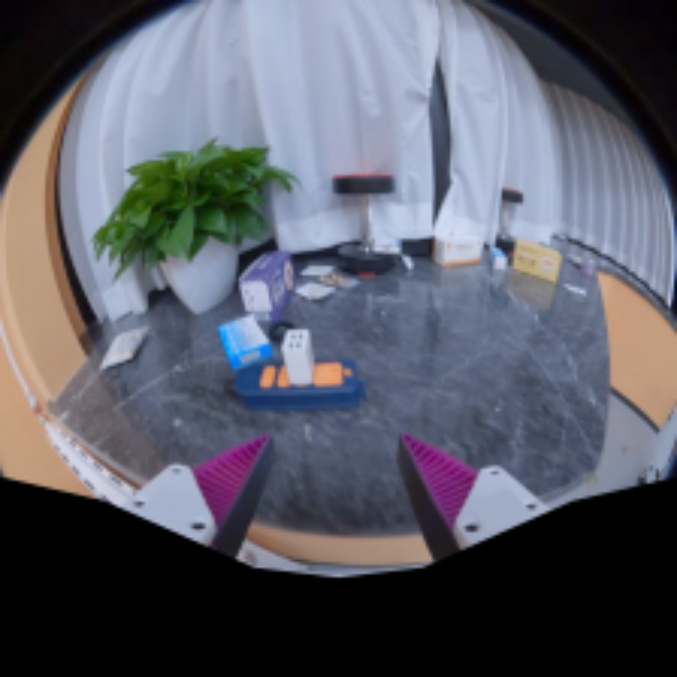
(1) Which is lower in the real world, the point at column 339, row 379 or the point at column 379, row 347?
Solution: The point at column 379, row 347.
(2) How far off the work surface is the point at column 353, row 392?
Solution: 2.7 centimeters.
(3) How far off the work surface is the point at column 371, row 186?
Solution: 23.7 centimeters.
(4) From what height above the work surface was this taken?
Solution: 26.7 centimeters.
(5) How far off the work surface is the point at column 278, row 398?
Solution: 2.3 centimeters.
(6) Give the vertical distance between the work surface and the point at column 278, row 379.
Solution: 3.3 centimeters.
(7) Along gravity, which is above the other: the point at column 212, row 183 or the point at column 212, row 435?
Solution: The point at column 212, row 183.
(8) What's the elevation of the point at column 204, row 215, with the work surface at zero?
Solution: 23.3 centimeters.
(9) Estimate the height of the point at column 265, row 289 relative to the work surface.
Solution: 7.4 centimeters.
